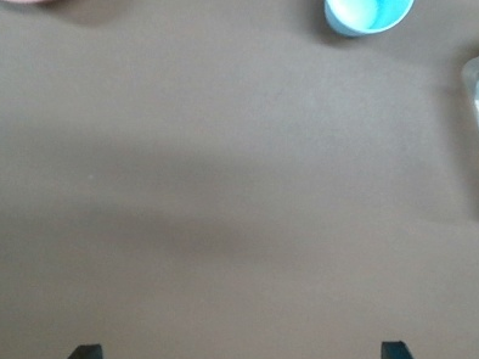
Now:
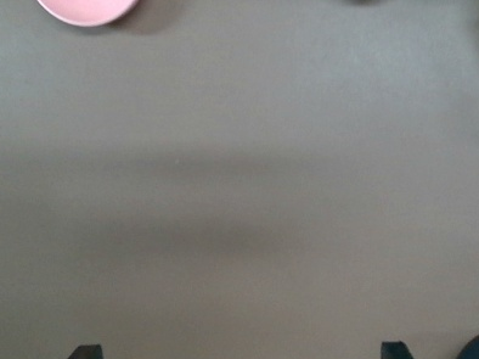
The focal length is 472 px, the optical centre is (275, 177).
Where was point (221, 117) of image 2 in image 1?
[151, 136]
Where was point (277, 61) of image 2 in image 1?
[226, 87]
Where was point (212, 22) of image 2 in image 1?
[160, 28]
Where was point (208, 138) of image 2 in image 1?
[132, 157]
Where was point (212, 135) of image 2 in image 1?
[136, 155]
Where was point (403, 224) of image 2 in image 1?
[332, 290]
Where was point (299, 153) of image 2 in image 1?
[232, 194]
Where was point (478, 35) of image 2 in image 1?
[444, 104]
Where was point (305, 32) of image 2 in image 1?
[263, 61]
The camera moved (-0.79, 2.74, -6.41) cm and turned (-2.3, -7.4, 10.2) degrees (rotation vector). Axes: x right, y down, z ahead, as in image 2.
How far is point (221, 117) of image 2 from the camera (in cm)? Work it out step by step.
Same point in image 1: (151, 136)
Lens distortion: small
Corrected for the turn = (151, 136) rotated by (2.3, 7.4, -10.2) degrees = (207, 135)
Disparity in y = 135 - 117 = 18 px
Pixels from centre = 135 - 177 = -42 px
Depth = (focal length × move down - pixels from centre × move ahead) / disparity = (472 × 2.74 - (-42) × (-6.41)) / 18 = (1293.28 - 269.22) / 18 = 1024.06 / 18 = 56.9 cm
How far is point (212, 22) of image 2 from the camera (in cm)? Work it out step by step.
Same point in image 1: (160, 28)
Lens distortion: small
Corrected for the turn = (160, 28) rotated by (2.3, 7.4, -10.2) degrees = (196, 28)
Disparity in x = 196 - 212 = -16 px
Pixels from centre = 196 - 275 = -79 px
Depth = (focal length × move right - pixels from centre × move ahead) / disparity = (472 × (-0.79) - (-79) × (-6.41)) / (-16) = (-372.88 - 506.39) / (-16) = -879.27 / (-16) = 55.0 cm
